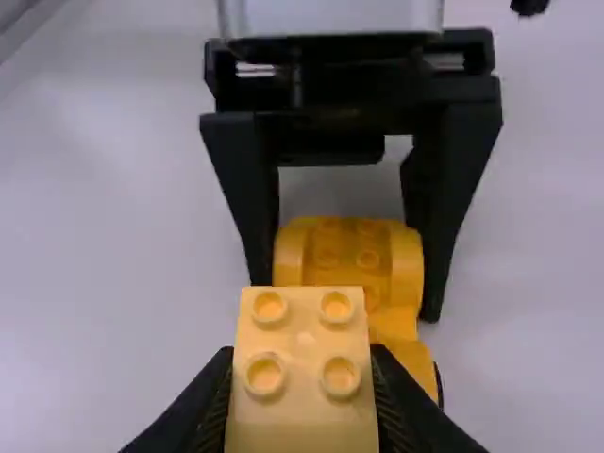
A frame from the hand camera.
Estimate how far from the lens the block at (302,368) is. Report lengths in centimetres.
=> Approx. 8.3 centimetres.
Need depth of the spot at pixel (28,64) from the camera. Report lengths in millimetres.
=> Approx. 314 millimetres.
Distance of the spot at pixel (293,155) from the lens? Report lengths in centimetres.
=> Approx. 16.2 centimetres.
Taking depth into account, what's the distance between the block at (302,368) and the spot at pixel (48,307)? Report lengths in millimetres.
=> Approx. 146 millimetres.
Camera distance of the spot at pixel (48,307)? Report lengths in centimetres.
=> Approx. 16.9 centimetres.
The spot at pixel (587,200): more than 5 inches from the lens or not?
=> Yes.
